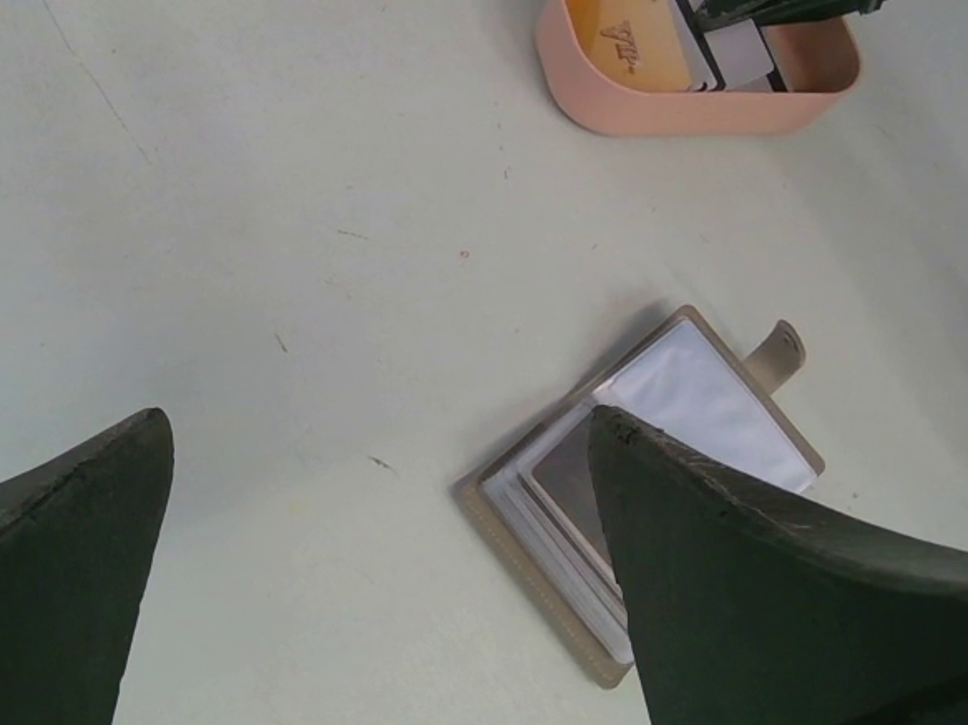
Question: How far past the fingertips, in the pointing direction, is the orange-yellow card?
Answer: Still 322 mm.

